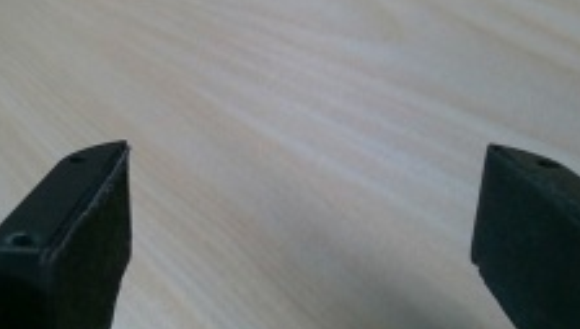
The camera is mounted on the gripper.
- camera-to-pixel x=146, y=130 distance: 189 millimeters
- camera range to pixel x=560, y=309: 79 millimeters
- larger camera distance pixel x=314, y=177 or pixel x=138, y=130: pixel x=138, y=130
